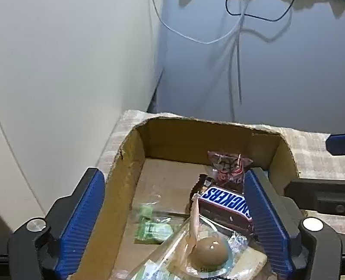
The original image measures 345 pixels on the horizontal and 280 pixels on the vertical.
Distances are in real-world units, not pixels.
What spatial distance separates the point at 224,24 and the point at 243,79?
0.584ft

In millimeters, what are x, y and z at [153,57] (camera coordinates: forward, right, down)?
(590, -45, -190)

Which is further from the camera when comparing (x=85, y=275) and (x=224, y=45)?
(x=224, y=45)

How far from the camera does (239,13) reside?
630 millimetres

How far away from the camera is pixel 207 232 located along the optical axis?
0.692ft

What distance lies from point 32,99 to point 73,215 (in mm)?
122

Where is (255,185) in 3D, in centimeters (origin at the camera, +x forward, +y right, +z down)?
(10.6, 3.4, 2.0)

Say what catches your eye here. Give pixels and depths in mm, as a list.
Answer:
- shallow cardboard box (132, 153): 280 mm
- dark red-trimmed packet (227, 164): 274 mm
- green sachet (151, 226): 252 mm
- white cabinet (28, 11): 143 mm
- brown ball (212, 251): 185 mm

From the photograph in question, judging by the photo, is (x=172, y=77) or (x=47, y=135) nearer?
(x=47, y=135)

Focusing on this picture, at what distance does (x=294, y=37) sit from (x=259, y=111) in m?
0.266

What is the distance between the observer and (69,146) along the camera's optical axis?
9.79 inches

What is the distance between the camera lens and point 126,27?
36.2cm

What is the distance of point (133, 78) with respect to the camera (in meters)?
0.459

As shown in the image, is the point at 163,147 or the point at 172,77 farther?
the point at 172,77

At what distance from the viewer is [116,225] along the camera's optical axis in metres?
0.234

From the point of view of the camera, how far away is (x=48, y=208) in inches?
8.47

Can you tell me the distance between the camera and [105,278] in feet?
0.669

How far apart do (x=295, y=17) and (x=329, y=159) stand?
1.522 ft
